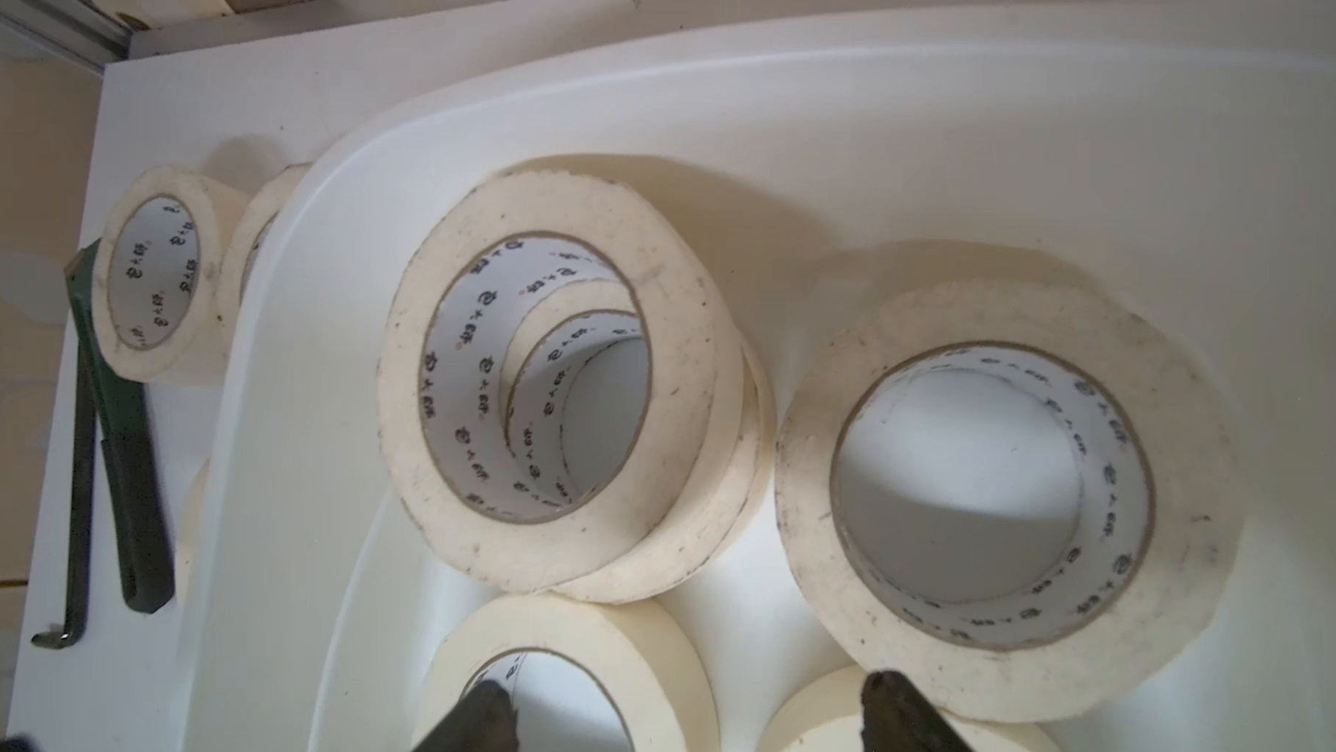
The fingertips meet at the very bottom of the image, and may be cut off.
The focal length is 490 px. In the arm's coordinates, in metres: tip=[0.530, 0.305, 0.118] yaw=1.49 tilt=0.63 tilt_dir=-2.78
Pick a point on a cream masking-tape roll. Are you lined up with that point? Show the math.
Cream masking-tape roll: pixel (1027, 653)
Going straight down, the gripper lands at: (764, 602)
Offset right in the picture: about 0.075 m
Offset up in the picture: about -0.001 m
Picture right, in the arm's axes = (cos(yaw), sin(yaw)) = (cos(1.49), sin(1.49)) = (0.081, 0.997)
Picture up, in the arm's axes = (-sin(yaw), cos(yaw)) = (-0.997, 0.081)
Move = offset right * picture right + offset up * picture up = 0.075 * (0.081, 0.997) + (-0.001) * (-0.997, 0.081) = (0.007, 0.075) m
Target = tip + move = (0.530, 0.305) + (0.007, 0.075) = (0.537, 0.380) m
Length of the move = sqrt(0.007^2 + 0.075^2) = 0.075 m
Lined up (within 0.02 m)? 0.075 >= 0.02, so no
